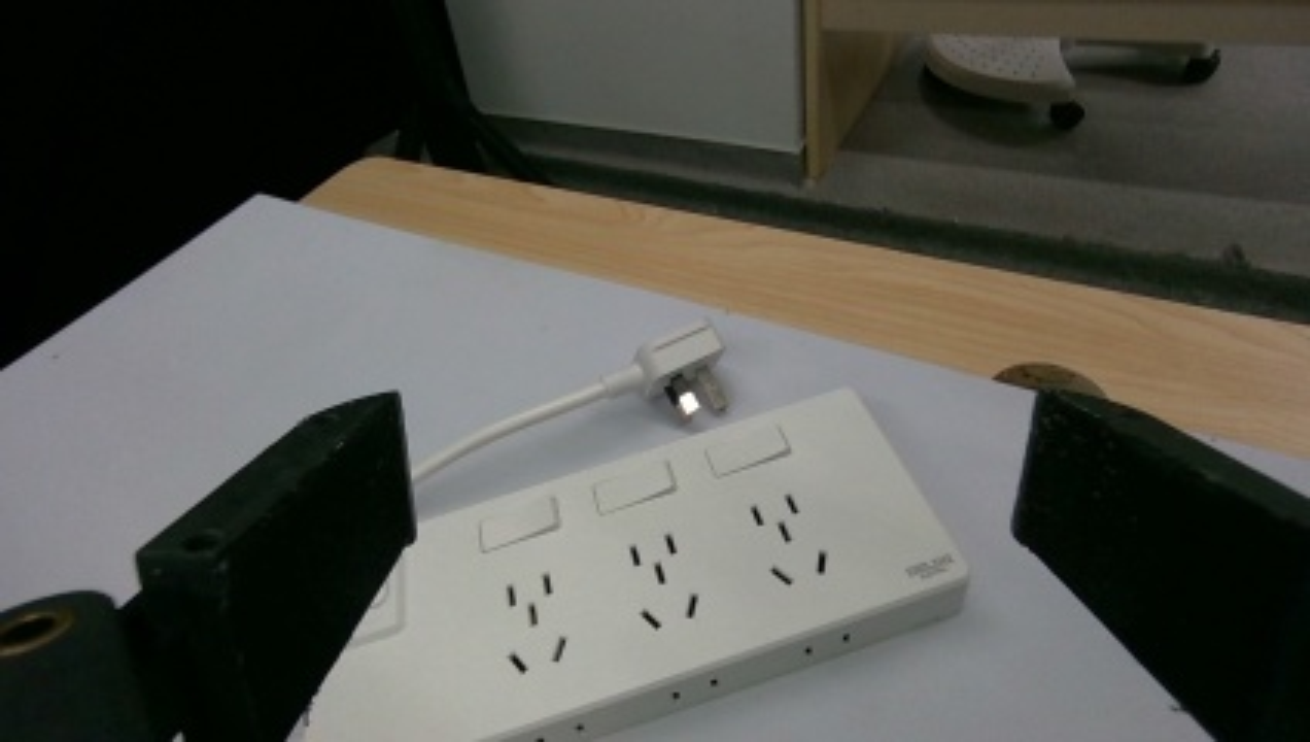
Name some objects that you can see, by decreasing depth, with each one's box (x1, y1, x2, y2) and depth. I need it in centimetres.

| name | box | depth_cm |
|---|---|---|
| white office chair | [927, 34, 1220, 130] | 146.6 |
| white power plug | [411, 318, 729, 482] | 27.6 |
| white power strip | [309, 390, 967, 742] | 21.9 |

